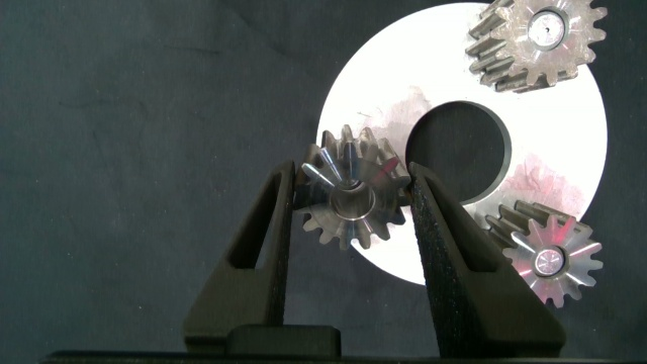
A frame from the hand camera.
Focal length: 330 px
1. Who's closer to the camera, the spot at pixel <325, 199> or the spot at pixel <69, 246>?
the spot at pixel <325, 199>
